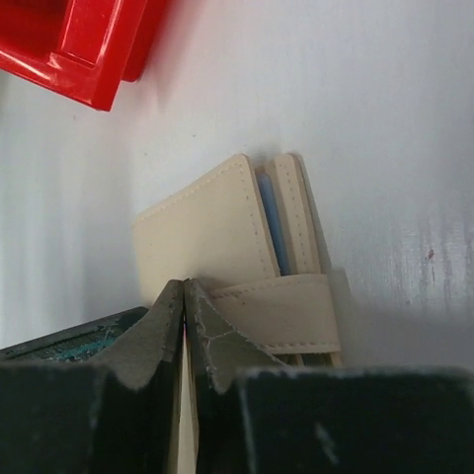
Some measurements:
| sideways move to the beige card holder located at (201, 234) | right 0.6 centimeters |
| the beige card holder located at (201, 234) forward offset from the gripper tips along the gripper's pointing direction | 1.0 centimeters |
